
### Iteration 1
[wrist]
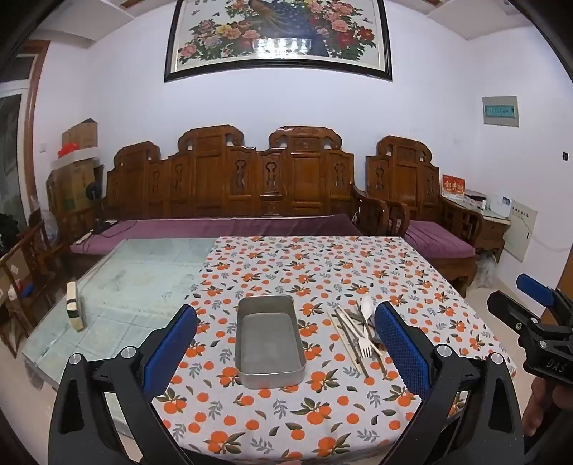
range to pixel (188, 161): 4.8 ft
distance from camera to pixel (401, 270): 2.2 ft
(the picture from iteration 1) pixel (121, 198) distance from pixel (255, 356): 6.0 ft
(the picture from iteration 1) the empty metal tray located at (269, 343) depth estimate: 1.4 ft

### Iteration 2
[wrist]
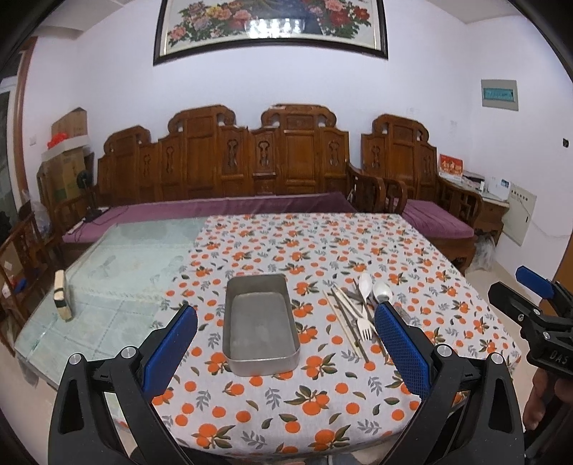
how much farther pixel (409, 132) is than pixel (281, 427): 3.7 ft
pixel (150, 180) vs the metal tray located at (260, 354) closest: the metal tray located at (260, 354)
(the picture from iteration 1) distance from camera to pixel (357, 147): 4.8 ft
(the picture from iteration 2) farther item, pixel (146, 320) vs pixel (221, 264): pixel (221, 264)
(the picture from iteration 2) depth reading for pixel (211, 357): 1.1 ft
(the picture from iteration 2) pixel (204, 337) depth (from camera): 1.2 ft
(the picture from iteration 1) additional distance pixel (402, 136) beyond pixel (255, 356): 3.4 ft
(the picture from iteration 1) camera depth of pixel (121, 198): 4.8 ft
